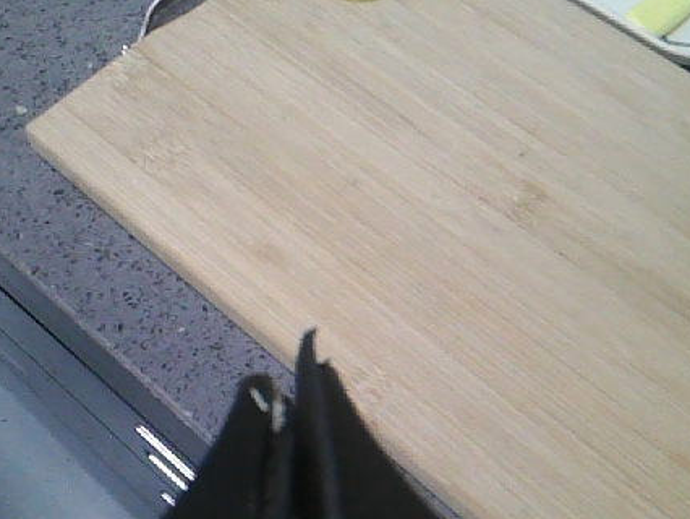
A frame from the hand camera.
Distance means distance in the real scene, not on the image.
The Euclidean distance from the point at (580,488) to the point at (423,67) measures 20 centimeters.
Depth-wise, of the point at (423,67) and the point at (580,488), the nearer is the point at (580,488).
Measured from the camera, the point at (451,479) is 30 centimeters away.
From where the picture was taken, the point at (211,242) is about 33 centimeters away.
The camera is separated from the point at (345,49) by 38 centimeters.
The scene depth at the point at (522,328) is 33 centimeters.
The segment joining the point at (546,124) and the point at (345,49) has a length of 10 centimeters.
